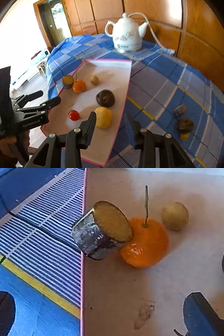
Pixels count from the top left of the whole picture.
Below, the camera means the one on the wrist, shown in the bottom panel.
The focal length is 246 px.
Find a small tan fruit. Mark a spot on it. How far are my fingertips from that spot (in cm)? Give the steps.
Where the fingertips would meet: pixel (98, 290), depth: about 13.1 cm
Small tan fruit: pixel (174, 217), depth: about 21.5 cm
Forward = object depth - fingertip depth = 21.5 - 13.1 = 8.4 cm
Right of the fingertips: about 6.9 cm
Down from the fingertips: about -4.3 cm
Distance = sqrt(forward^2 + right^2 + down^2) = sqrt(8.4^2 + 6.9^2 + (-4.3)^2) = 11.7 cm
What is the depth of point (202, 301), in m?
0.101
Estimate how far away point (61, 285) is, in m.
0.186
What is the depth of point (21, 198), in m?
0.256
